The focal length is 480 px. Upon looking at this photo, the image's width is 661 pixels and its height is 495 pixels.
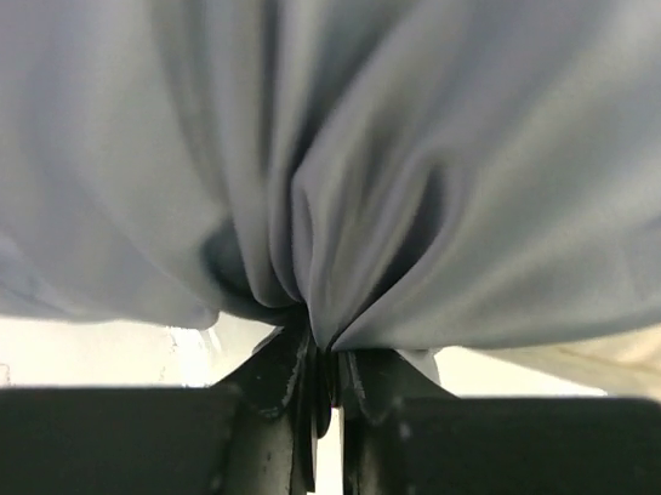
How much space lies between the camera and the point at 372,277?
0.101 meters

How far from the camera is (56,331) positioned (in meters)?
0.279

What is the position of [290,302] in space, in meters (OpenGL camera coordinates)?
(-0.011, -0.015, -0.125)

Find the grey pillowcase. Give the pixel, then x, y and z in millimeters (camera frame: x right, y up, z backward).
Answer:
(302, 136), at (-6, 25, -105)

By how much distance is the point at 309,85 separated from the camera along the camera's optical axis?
102mm

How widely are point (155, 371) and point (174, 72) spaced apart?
0.719ft

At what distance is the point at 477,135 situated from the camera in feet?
0.330

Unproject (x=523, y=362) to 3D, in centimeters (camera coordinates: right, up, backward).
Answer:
(12.9, -7.7, -31.7)

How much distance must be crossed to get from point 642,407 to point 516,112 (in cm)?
8.1

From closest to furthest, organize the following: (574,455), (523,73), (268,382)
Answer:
(574,455)
(268,382)
(523,73)

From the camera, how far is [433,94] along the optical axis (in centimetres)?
10.3

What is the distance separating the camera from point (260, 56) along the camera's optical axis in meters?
0.104

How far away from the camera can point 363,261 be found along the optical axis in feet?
0.333

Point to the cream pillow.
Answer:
(654, 360)

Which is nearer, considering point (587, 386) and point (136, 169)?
point (136, 169)

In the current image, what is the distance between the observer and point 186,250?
0.125m

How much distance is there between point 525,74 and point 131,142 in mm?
93

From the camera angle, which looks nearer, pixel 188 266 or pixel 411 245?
pixel 411 245

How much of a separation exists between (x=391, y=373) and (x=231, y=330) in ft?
0.713
